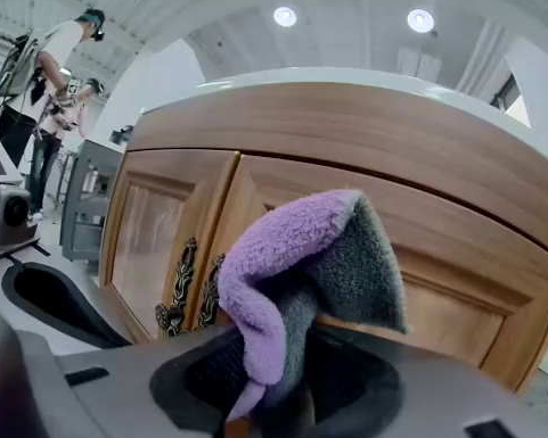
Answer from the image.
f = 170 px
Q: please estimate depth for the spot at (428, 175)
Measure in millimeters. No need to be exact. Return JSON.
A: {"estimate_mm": 79}
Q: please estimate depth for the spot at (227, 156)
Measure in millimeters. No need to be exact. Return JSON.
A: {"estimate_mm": 138}
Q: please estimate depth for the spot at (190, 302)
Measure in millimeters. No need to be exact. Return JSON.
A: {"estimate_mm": 128}
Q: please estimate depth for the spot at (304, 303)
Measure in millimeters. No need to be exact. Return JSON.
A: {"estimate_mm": 81}
